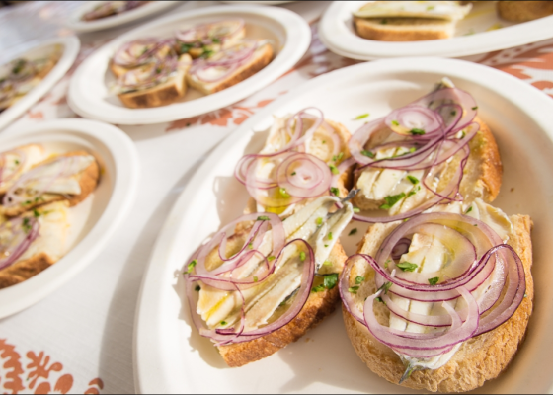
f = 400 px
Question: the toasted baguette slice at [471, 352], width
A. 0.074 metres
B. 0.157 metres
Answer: A

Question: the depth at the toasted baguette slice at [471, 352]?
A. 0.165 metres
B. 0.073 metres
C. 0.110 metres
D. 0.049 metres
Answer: A

